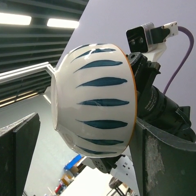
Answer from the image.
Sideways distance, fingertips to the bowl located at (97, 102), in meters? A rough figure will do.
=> Right: 0.01 m
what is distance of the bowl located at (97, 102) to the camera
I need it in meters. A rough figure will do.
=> Around 0.11 m
